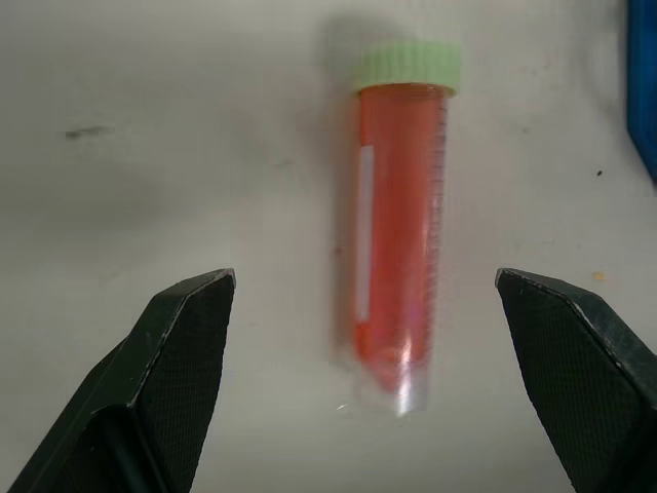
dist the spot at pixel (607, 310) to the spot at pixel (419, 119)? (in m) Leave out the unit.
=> 0.077
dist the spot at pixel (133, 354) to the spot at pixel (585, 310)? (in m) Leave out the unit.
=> 0.077
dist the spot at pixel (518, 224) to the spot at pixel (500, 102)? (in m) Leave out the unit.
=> 0.047
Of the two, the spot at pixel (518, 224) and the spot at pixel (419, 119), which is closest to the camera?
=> spot at pixel (419, 119)
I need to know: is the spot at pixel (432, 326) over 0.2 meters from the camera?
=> no
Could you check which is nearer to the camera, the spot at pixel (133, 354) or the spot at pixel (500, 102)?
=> spot at pixel (133, 354)
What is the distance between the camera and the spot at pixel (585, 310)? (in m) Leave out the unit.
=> 0.071
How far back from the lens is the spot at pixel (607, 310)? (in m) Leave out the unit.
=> 0.071
